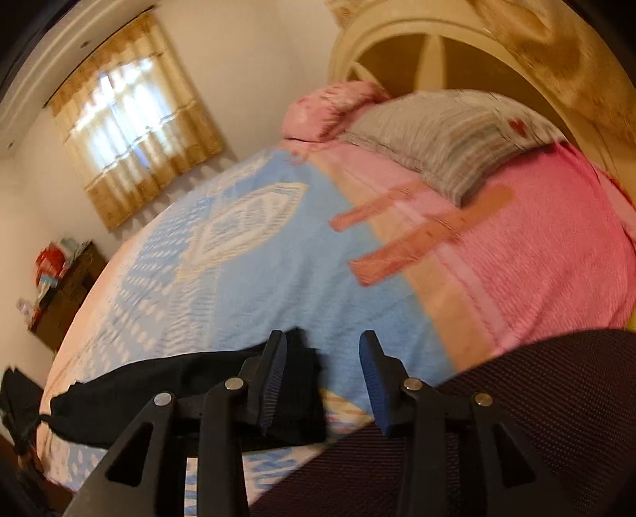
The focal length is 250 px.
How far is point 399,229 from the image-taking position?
0.989 ft

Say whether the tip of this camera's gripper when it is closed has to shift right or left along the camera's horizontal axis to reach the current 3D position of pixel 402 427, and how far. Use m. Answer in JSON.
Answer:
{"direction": "right", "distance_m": 0.023}

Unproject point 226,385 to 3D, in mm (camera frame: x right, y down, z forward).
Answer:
(-33, 39, 74)

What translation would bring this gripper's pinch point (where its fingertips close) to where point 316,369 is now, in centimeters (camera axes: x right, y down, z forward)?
(-0.5, 5.3, 8.7)

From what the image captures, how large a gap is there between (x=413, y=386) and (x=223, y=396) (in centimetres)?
6.3

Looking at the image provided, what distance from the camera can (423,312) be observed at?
0.708 feet

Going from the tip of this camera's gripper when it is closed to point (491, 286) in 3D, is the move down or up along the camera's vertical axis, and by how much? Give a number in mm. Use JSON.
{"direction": "up", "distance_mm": 23}

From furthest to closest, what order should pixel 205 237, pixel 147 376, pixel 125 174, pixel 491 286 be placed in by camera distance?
pixel 125 174
pixel 205 237
pixel 147 376
pixel 491 286

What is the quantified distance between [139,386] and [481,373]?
41.7 centimetres

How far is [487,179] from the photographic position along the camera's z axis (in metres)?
0.297

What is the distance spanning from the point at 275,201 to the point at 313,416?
477 millimetres

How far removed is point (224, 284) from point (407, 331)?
28.7 centimetres

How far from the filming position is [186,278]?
0.446 meters

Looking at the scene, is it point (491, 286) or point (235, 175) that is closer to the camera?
point (491, 286)

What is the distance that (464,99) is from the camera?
0.344 metres

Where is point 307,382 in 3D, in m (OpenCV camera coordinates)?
(-0.011, 0.097, 0.203)

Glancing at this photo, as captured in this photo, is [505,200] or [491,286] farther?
[505,200]

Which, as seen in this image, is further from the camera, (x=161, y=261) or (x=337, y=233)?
(x=161, y=261)

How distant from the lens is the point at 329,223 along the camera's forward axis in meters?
0.376

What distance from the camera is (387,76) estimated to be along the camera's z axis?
75.8cm

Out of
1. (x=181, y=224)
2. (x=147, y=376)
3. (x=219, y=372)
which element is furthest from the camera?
(x=181, y=224)

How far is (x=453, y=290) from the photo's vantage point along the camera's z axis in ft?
0.715

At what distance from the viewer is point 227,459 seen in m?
0.044

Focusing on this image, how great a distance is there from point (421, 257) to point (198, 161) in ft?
7.337

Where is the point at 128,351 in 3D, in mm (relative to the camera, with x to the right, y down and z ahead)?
(-373, 151, 349)

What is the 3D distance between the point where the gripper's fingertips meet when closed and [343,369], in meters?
0.097

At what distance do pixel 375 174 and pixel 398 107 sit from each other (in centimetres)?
22.9
